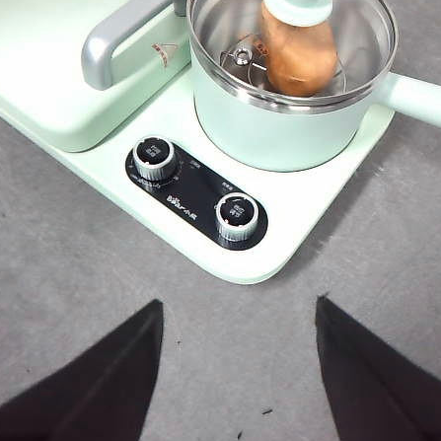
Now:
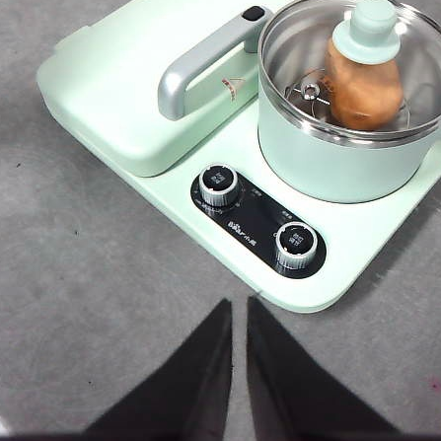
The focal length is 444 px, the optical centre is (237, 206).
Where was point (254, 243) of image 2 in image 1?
[194, 216]
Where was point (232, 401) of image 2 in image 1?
[179, 377]
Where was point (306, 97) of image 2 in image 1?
[239, 62]
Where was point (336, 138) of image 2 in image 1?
[273, 105]
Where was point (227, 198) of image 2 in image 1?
[164, 172]
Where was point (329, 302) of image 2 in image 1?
[273, 271]
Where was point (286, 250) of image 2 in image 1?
[227, 222]
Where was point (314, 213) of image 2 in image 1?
[254, 183]
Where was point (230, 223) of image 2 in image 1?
[169, 197]
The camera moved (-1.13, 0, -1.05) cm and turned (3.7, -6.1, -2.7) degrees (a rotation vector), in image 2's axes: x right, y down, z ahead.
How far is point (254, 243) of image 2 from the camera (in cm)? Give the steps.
In image 1: (194, 216)
Lens distortion: small
With the camera's turn undone = (194, 216) rotated by (-3.7, 6.1, 2.7) degrees = (240, 244)
Disparity in x = 240 - 254 = -14 px
Pixels from centre = 240 - 237 = 3 px
Depth = (focal length * move right - pixels from centre * move ahead) / disparity = (444 * (-1.13) - 3 * (-1.05)) / (-14) = (-501.72 - (-3.15)) / (-14) = -498.57 / (-14) = 35.6 cm
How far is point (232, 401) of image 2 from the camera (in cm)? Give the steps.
In image 1: (179, 377)
Lens distortion: small
With the camera's turn undone = (179, 377) rotated by (-3.7, 6.1, 2.7) degrees = (217, 407)
Disparity in x = 217 - 232 = -15 px
Pixels from centre = 217 - 237 = -20 px
Depth = (focal length * move right - pixels from centre * move ahead) / disparity = (444 * (-1.13) - (-20) * (-1.05)) / (-15) = (-501.72 - 21) / (-15) = -522.72 / (-15) = 34.8 cm
